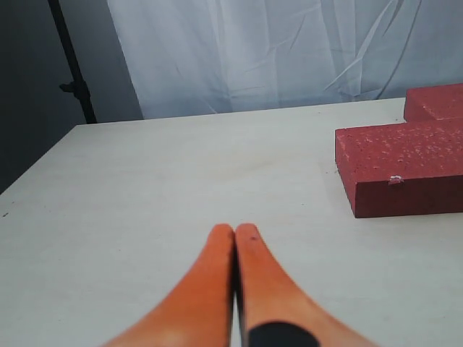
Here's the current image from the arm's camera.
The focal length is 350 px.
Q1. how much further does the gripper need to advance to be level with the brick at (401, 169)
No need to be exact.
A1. 25 centimeters

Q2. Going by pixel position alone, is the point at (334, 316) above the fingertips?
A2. no

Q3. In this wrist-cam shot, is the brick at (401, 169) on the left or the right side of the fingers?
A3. right

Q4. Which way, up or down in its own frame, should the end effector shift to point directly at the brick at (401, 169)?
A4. down

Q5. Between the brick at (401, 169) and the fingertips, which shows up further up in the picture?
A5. the brick at (401, 169)

